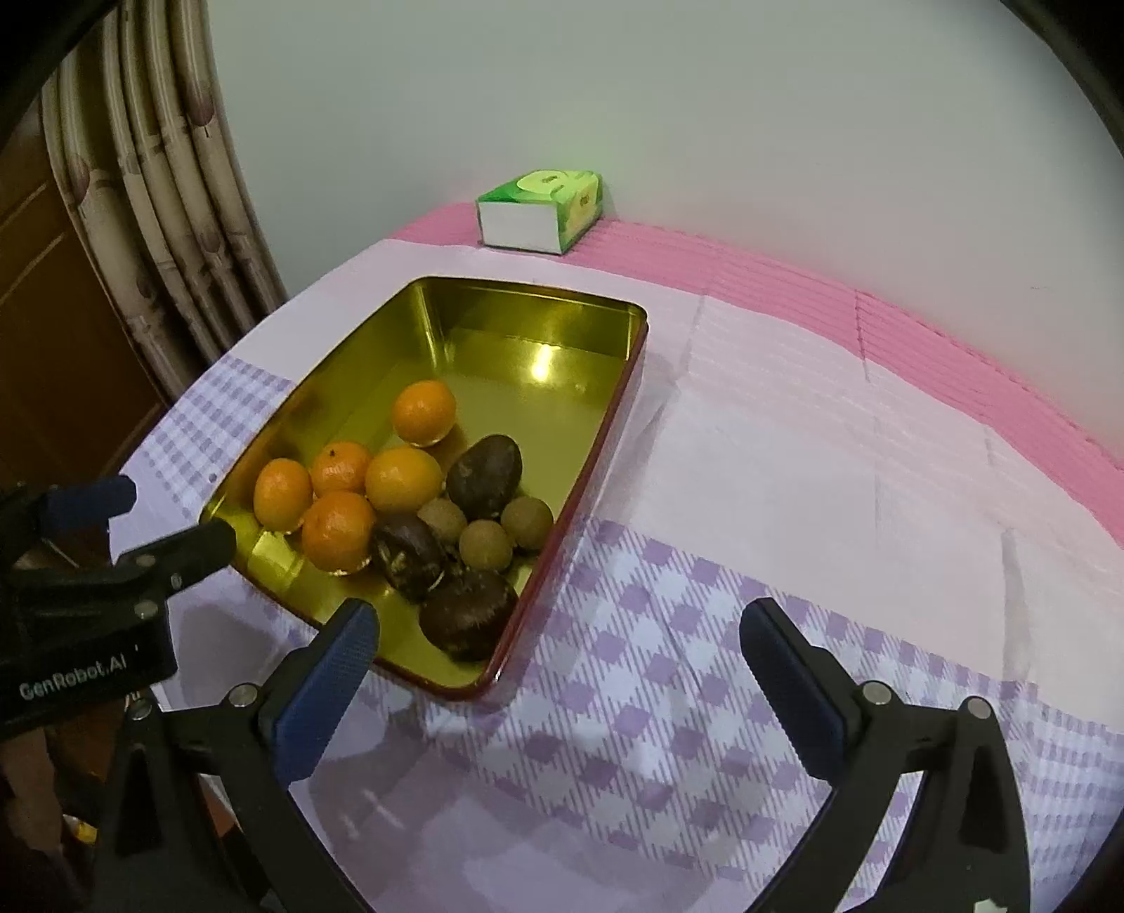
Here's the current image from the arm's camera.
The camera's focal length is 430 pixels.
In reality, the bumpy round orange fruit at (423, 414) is 38 mm wide.
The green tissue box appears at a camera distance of 363 mm.
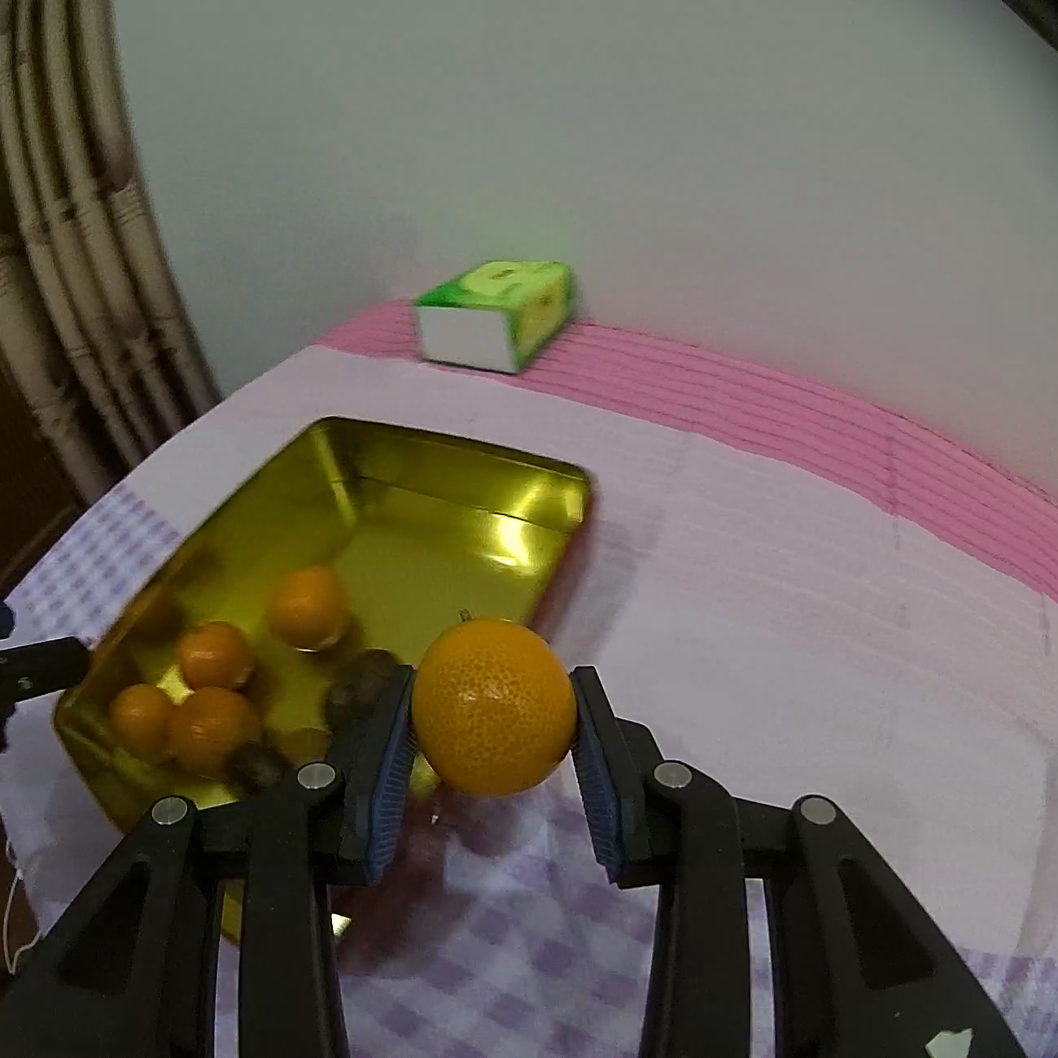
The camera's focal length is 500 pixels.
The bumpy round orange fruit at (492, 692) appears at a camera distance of 94 mm.
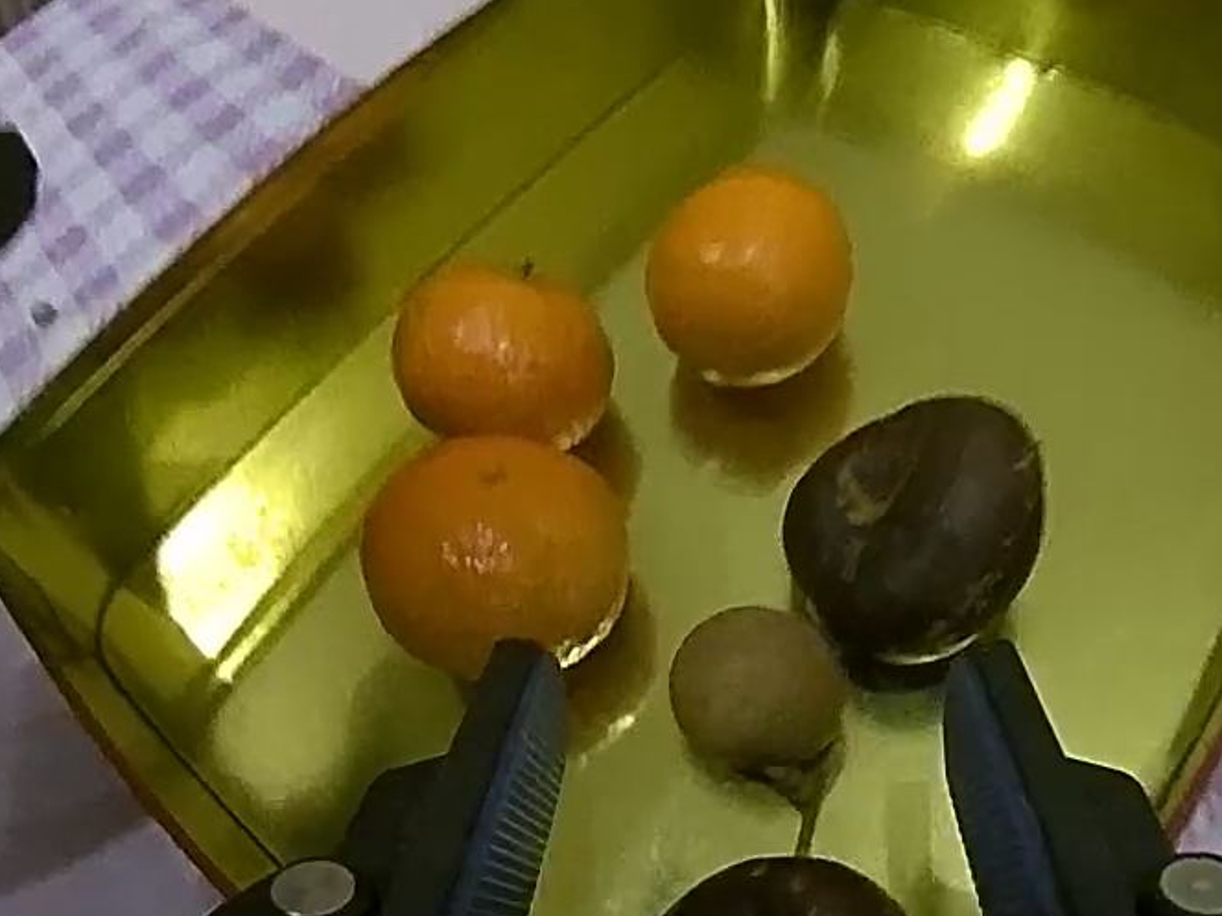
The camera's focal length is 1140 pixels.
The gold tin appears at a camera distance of 232 mm.
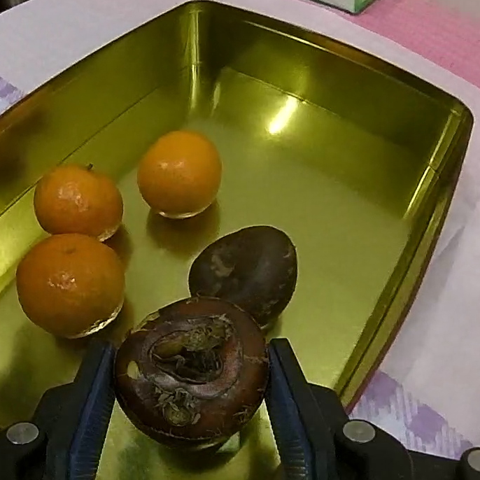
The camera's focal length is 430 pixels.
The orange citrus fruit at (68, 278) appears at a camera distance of 144 mm.
